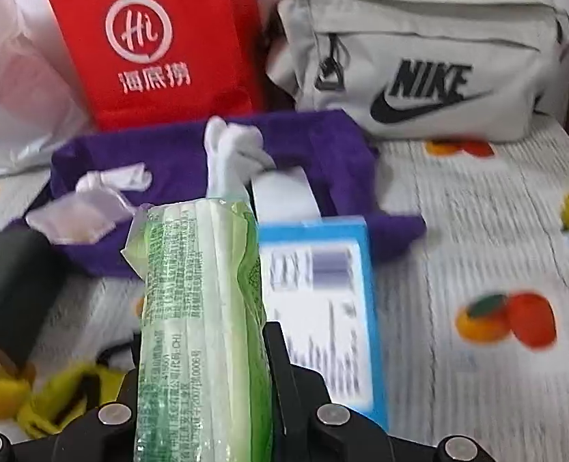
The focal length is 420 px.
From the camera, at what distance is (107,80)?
475mm

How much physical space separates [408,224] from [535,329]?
0.13 m

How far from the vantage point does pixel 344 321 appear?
0.23 m

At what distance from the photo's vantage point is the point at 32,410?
236 mm

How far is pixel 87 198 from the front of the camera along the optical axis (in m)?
0.42

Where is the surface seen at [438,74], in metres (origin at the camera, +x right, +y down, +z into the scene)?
(0.167, -0.162, 0.403)

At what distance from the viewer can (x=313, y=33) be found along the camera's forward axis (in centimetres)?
42.8

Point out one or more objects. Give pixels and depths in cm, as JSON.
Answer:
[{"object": "green tissue pack", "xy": [199, 357], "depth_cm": 8.1}]

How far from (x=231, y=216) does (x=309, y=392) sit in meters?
0.05

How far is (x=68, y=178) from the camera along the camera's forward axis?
1.454 ft

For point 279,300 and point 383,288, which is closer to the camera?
point 279,300

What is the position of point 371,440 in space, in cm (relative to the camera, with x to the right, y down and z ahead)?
(1.7, 3.8, 7.0)

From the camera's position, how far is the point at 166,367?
0.262 feet

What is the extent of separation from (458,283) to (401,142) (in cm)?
21.3

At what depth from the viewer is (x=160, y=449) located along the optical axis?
0.222ft

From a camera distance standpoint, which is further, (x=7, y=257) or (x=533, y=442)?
(x=7, y=257)

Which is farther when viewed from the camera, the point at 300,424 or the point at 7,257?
the point at 7,257

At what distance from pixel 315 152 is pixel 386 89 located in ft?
0.34
